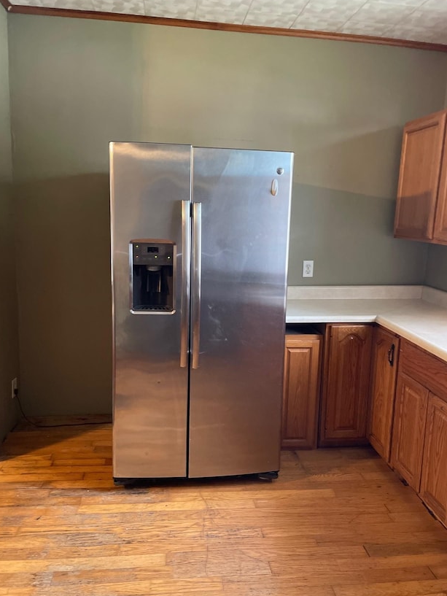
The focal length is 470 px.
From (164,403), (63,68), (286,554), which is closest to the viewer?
(286,554)

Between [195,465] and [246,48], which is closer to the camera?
[195,465]

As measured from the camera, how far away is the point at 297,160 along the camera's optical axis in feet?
9.85

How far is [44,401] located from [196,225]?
1.71 m

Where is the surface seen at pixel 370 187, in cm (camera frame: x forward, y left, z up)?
(308, -97, 73)

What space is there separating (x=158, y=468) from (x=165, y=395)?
0.39 meters

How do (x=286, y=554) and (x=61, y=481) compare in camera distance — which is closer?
(x=286, y=554)

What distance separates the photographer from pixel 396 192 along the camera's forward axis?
3101 millimetres

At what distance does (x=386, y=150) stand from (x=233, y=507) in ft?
7.73

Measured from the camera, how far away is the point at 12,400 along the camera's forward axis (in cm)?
292

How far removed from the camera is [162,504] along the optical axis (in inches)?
89.6

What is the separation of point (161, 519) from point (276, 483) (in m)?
0.65

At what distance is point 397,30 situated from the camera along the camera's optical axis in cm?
279

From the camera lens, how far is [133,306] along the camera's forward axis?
7.31ft

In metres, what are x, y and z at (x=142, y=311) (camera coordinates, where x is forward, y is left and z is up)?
(2.24, 0.39, -0.06)

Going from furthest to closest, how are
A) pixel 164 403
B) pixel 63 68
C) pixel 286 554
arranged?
1. pixel 63 68
2. pixel 164 403
3. pixel 286 554

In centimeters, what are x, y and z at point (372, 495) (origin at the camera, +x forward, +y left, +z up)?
(238, -76, -101)

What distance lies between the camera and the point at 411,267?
126 inches

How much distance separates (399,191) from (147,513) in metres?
2.40

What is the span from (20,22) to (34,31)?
0.09m

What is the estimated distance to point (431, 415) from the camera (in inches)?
83.5

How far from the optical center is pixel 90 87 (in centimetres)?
281
